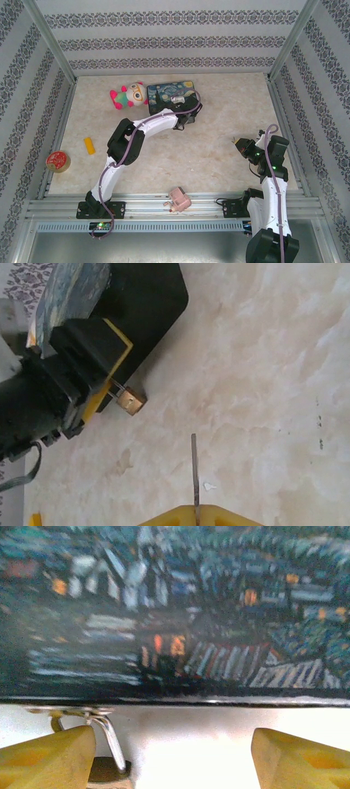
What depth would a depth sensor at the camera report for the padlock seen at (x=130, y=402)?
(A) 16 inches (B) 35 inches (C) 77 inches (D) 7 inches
(A) 16 inches

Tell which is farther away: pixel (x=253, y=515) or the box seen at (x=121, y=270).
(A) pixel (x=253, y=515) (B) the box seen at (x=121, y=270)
(B) the box seen at (x=121, y=270)

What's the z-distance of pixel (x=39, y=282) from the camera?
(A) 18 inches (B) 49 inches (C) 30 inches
(C) 30 inches

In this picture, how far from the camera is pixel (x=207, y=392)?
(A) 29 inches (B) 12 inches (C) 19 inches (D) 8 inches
(B) 12 inches

